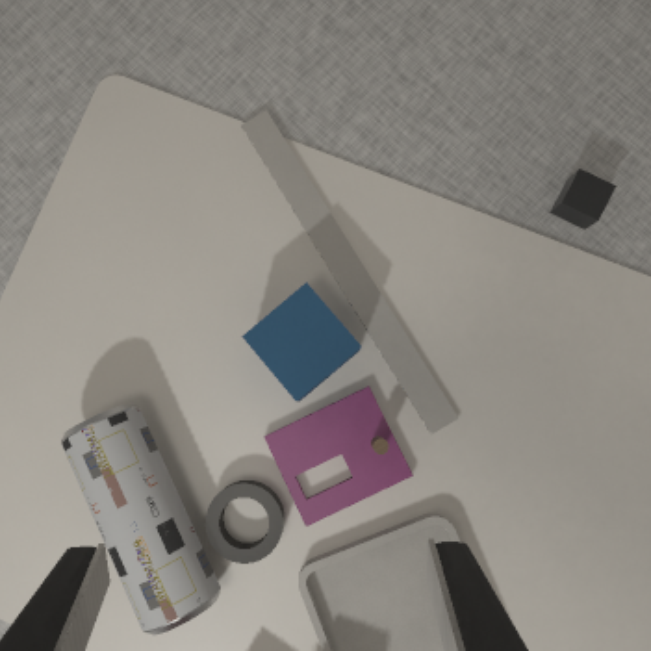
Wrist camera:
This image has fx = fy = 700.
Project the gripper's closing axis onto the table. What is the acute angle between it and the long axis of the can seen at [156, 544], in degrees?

65

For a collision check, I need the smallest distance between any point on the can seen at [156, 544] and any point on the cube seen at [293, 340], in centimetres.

8.3

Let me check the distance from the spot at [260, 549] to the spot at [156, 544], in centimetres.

6.8

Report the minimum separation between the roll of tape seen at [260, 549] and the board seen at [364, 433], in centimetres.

0.9

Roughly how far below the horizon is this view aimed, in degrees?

84

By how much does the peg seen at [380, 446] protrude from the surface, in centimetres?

2.6

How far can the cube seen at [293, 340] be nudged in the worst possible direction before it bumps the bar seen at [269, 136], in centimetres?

1.2

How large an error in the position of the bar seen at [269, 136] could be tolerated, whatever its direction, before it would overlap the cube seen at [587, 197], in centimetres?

12.6

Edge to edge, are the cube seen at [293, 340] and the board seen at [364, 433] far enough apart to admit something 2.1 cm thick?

no

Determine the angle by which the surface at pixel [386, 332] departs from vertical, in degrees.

90

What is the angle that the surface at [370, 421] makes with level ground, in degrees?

0

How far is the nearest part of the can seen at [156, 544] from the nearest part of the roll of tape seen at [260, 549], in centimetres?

0.5

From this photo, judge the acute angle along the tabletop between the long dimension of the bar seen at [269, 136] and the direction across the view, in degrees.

59

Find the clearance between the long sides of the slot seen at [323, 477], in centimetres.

1.7

